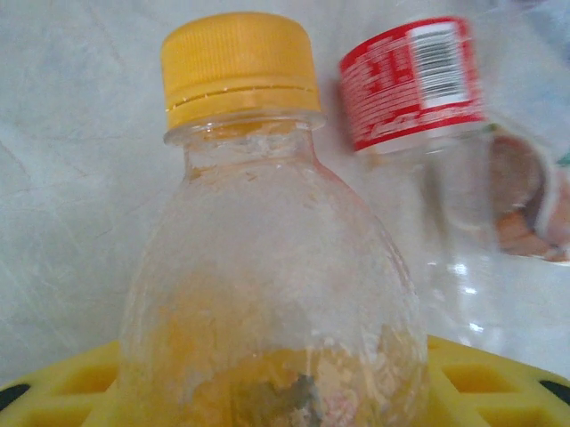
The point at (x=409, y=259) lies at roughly 0.210 m from the camera.
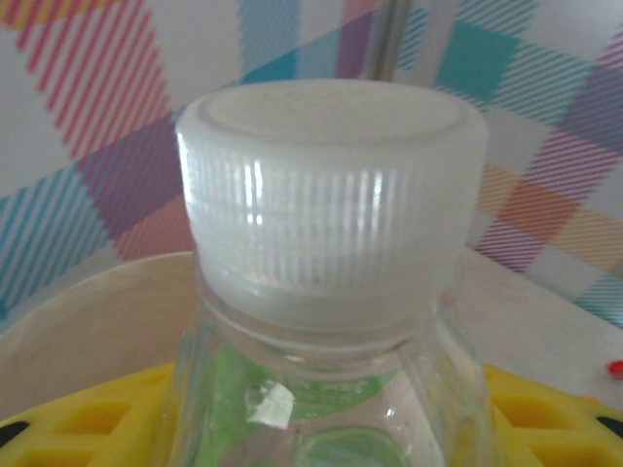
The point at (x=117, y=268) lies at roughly 0.256 m from the camera.
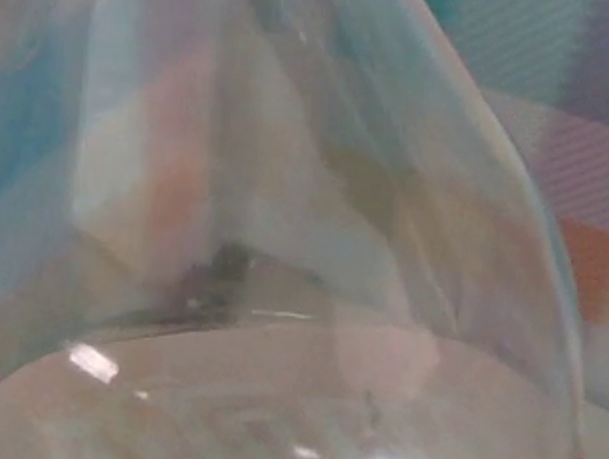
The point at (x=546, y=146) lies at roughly 0.591 m from the camera.
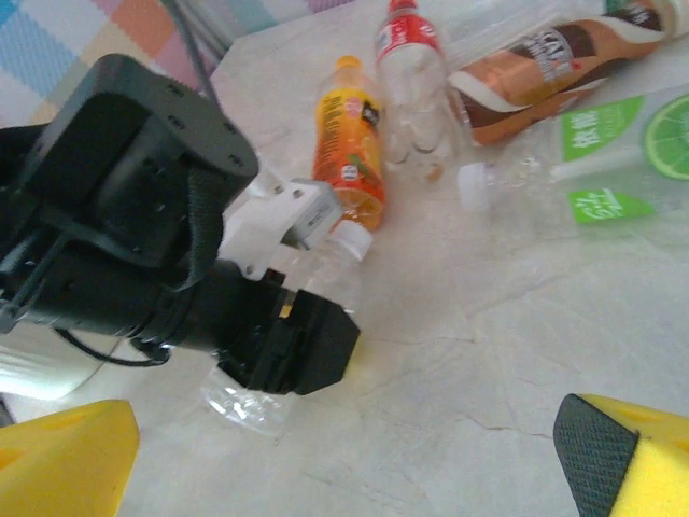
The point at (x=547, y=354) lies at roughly 0.241 m from the camera.
